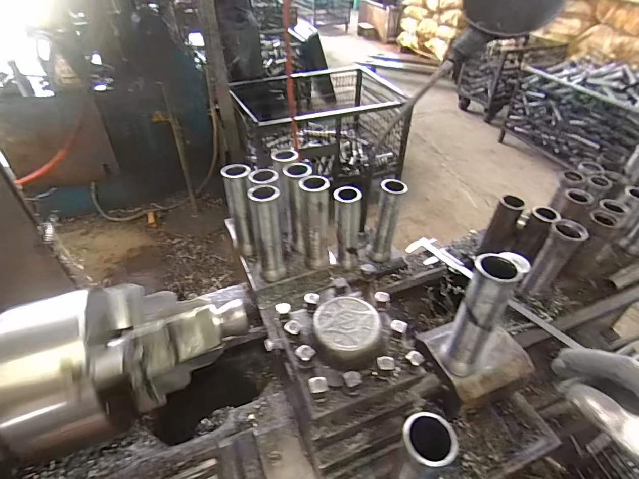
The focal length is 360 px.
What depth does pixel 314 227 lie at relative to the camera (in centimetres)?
69.2

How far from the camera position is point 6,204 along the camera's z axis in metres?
0.72

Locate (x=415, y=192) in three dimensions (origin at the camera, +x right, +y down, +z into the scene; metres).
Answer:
(0.625, -0.307, 2.362)

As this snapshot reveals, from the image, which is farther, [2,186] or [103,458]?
[2,186]

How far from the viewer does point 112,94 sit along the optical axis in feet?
6.63

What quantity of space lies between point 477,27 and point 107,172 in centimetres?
222.8

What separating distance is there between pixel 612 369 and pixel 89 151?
8.140ft

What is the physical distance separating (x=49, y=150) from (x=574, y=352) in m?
2.50

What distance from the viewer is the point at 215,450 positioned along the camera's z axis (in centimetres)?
56.0

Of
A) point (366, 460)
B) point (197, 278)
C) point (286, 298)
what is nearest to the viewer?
point (366, 460)

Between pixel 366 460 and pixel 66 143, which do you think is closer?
pixel 366 460

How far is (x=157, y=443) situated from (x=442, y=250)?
0.72 meters

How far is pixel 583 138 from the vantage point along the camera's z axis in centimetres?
210.9

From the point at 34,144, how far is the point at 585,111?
3.09 meters

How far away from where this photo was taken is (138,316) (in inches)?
20.29

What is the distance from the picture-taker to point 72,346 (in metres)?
0.42

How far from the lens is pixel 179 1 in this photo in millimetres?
2264

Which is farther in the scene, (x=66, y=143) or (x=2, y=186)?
(x=66, y=143)

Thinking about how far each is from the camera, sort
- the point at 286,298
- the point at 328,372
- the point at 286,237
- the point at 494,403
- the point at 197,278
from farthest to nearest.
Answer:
the point at 197,278 > the point at 286,237 > the point at 286,298 > the point at 494,403 > the point at 328,372

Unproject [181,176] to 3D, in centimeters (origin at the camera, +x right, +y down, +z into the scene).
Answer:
(-83.4, -38.4, 220.3)

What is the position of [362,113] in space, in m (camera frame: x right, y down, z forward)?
(0.317, -0.932, 2.698)

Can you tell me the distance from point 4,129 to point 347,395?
2366 millimetres

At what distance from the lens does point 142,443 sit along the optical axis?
0.65 metres
